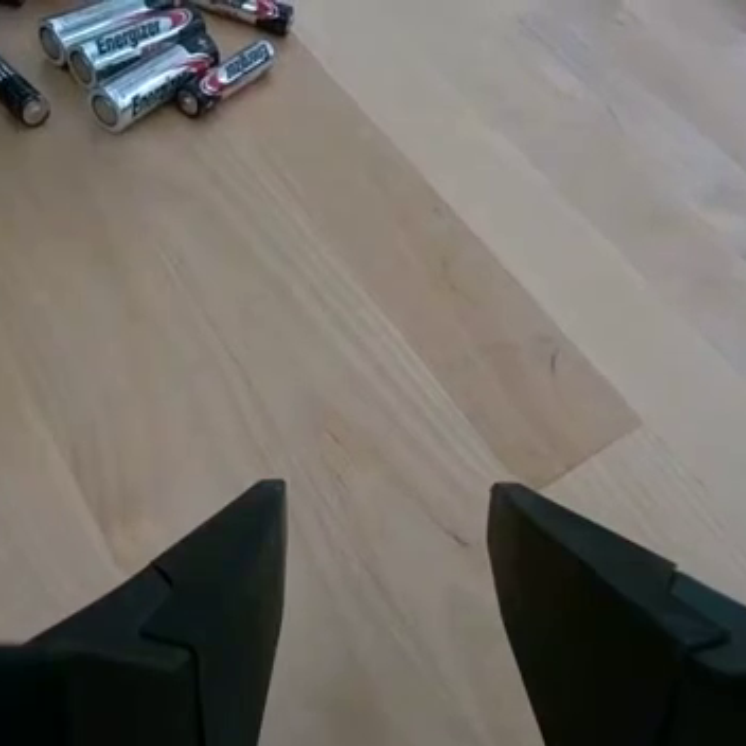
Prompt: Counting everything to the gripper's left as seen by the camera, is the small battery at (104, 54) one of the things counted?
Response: Yes.

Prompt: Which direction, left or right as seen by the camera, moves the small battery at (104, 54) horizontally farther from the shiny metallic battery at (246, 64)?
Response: Left.

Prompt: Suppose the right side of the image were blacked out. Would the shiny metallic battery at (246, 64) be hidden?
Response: No.

